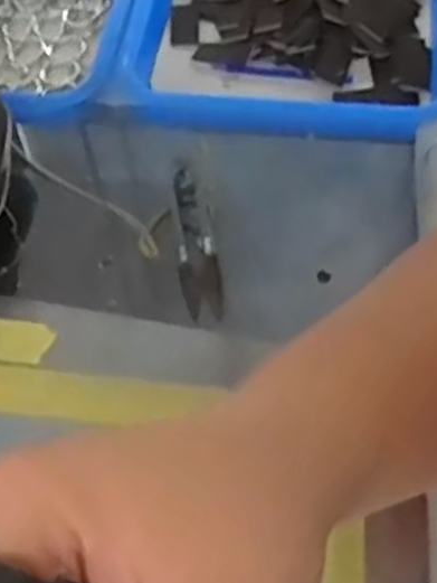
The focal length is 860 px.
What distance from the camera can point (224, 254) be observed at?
0.477 m

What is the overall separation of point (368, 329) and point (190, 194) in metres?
0.204

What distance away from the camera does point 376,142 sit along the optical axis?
1.699 ft

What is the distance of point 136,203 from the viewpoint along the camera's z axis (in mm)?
511

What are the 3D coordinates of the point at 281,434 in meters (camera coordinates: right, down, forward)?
(0.017, 0.040, 0.244)

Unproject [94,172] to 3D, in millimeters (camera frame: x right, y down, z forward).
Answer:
(-77, -73, 526)

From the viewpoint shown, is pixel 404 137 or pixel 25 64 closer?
pixel 404 137

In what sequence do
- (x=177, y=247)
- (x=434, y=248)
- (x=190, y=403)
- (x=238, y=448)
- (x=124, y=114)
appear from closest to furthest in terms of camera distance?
(x=238, y=448) → (x=434, y=248) → (x=190, y=403) → (x=177, y=247) → (x=124, y=114)

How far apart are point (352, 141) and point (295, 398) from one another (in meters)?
0.283

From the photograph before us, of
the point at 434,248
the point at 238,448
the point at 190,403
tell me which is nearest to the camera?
the point at 238,448

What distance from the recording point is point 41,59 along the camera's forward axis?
59.6 cm

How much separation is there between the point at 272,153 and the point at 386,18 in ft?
0.489

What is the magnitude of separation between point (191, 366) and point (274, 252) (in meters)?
0.083

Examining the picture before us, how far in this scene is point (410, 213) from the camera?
1.647 ft

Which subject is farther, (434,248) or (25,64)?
(25,64)

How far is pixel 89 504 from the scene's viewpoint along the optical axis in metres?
0.203

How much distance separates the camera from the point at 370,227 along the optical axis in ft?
1.597

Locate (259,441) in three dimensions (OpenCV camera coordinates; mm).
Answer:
(11, 40, 235)

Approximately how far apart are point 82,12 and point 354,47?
19.9 centimetres

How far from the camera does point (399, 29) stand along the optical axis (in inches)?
22.80

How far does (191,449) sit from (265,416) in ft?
0.109

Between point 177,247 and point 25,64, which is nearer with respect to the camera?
point 177,247

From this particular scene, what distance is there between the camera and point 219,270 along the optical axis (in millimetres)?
474
